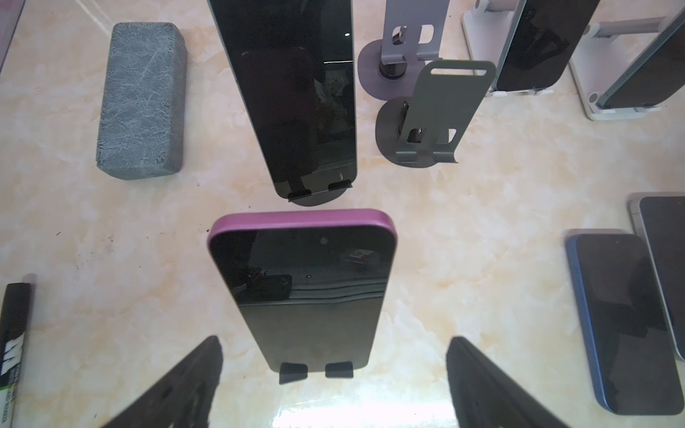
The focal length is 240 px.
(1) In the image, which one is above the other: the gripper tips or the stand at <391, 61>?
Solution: The stand at <391, 61>.
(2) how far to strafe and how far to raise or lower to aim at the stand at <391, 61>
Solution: Right by 5.6 centimeters, up by 10.7 centimeters.
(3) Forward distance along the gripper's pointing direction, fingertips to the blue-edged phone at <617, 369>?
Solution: About 6.7 centimeters.
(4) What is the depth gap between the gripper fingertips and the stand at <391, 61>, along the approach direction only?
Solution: About 21.2 centimeters.
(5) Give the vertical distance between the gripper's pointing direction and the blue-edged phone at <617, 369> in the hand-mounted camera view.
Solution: Down by 12.1 centimeters.
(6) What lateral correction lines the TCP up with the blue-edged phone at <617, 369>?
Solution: Right by 24.9 centimeters.
